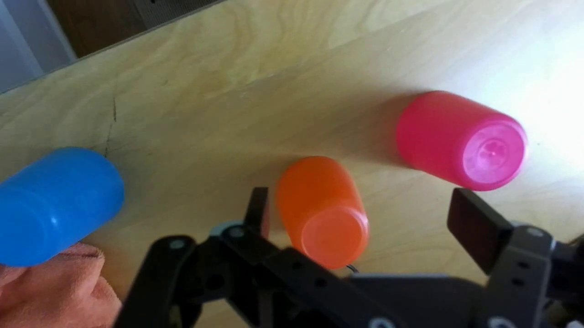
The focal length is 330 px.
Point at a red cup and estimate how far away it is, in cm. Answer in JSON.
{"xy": [461, 140], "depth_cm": 22.8}
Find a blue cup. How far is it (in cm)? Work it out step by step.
Pixel: (61, 196)
Edges: (27, 166), (74, 242)
Apparent size = √((74 − 27)² + (242 − 166)²) = 89 px
Actual size ≈ 6.5 cm
Depth = focal length × actual size / apparent size = 330 × 6.5 / 89 = 24.1 cm
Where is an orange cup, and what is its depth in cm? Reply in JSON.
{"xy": [319, 203], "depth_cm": 18.4}
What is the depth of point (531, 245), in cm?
10.7
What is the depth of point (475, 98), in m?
0.305
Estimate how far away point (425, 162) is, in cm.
27.2
